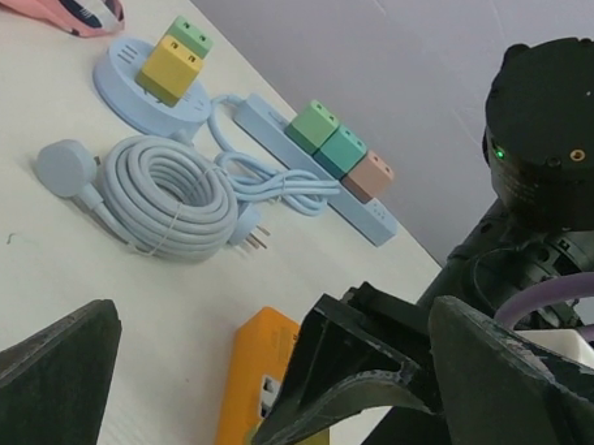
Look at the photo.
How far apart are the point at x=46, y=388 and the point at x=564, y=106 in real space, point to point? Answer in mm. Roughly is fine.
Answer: 179 millimeters
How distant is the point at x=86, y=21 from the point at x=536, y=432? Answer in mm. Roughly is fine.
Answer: 540 millimeters
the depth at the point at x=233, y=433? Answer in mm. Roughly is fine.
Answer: 319 millimeters
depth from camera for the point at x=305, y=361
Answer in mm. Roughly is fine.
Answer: 286 millimeters
